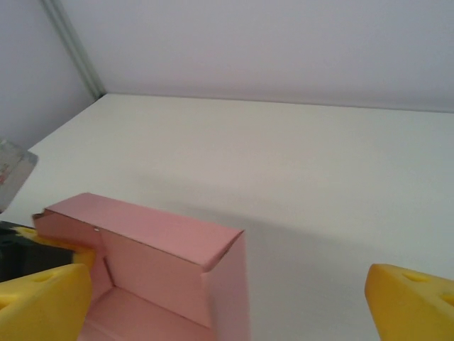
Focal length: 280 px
Query: Under 100 mm from my fingertips to the pink paper box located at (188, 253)? Reply YES or NO.
Result: YES
